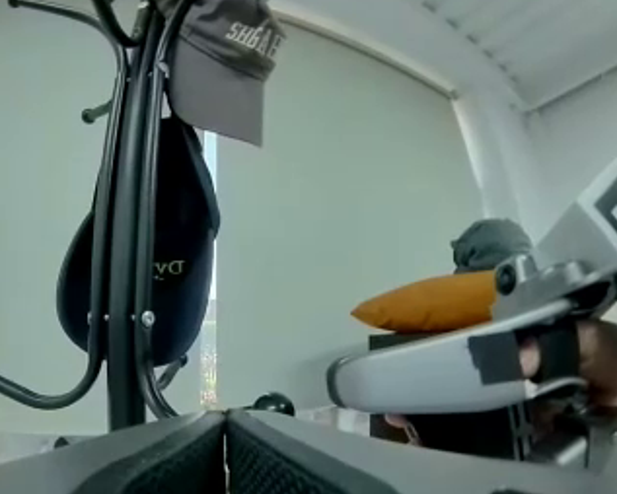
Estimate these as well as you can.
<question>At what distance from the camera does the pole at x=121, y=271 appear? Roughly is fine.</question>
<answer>7 in</answer>
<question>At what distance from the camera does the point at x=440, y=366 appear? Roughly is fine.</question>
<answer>4 in</answer>
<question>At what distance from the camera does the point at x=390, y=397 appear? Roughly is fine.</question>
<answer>4 in</answer>
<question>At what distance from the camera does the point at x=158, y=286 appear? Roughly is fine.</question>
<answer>11 in</answer>
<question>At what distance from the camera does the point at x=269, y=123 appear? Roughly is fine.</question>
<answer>44 in</answer>
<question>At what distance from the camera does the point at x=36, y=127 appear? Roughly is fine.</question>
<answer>25 in</answer>
